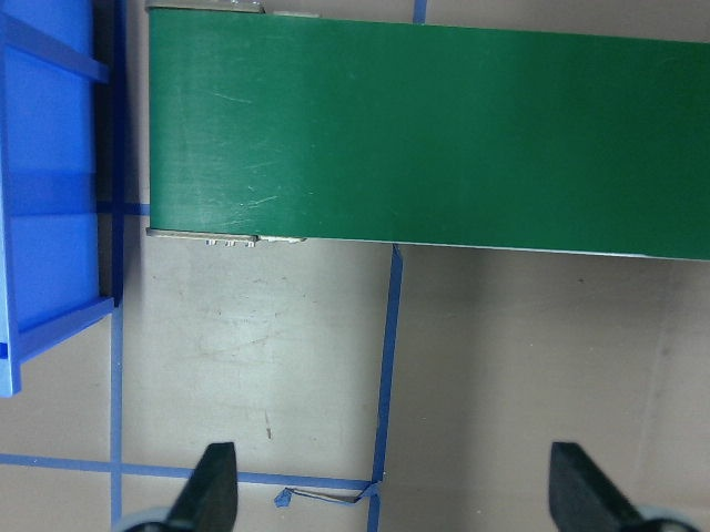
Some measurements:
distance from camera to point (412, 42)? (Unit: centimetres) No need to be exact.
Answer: It's 35 cm away.
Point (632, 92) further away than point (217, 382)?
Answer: nope
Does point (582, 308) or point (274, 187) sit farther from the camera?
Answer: Looks like point (582, 308).
